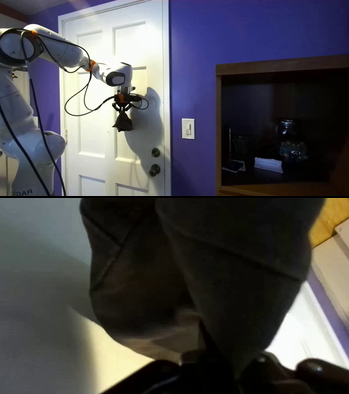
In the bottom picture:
Depth estimate for the point at (14,204), please. Answer: 252 mm
I'm wondering how far the point at (346,232) is from the point at (264,354). Answer: 1733 mm
Which one's further back, the point at (18,275) or the point at (264,354)? Answer: The point at (18,275)
I need to know: is the point at (346,232) over 3000 mm from the camera? Answer: No
Which of these two is further from the camera: the point at (81,376), the point at (317,244)? Answer: The point at (317,244)
So how far away from us is the point at (324,264) in this picture? Answer: 1660 mm
Could you tell me how far apart the point at (18,275) and the point at (324,264) really are? Answer: 1660 mm
